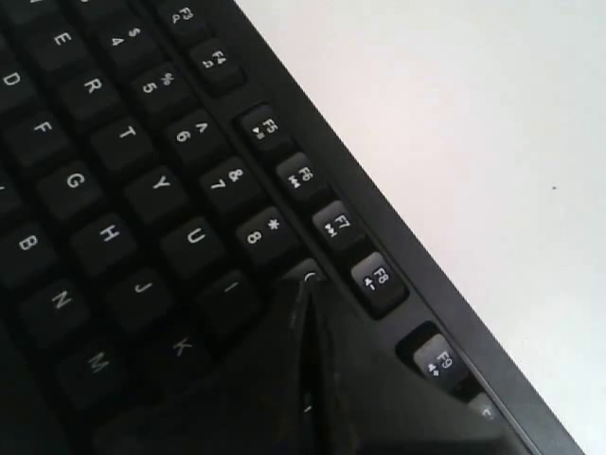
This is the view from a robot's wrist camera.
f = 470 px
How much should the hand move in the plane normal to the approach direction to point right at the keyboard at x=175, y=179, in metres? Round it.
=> 0.04 m to the left and 0.03 m up
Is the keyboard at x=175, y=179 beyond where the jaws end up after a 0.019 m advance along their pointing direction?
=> yes
